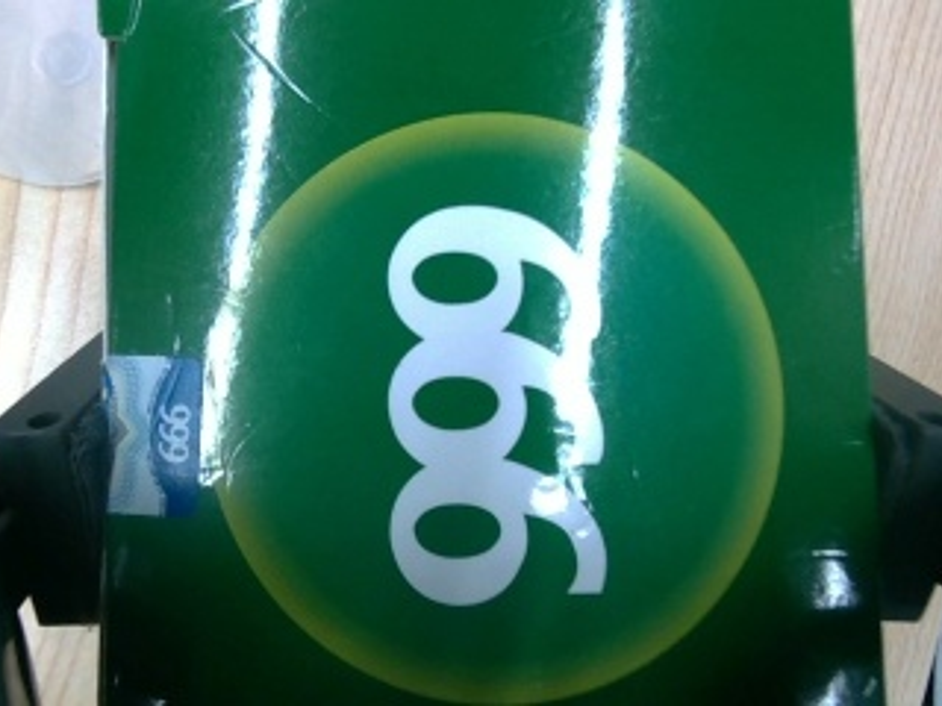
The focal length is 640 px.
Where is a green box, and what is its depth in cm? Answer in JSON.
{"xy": [487, 366], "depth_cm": 6.8}
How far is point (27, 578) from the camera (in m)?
0.073
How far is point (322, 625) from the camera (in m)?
0.068
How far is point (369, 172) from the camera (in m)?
0.068
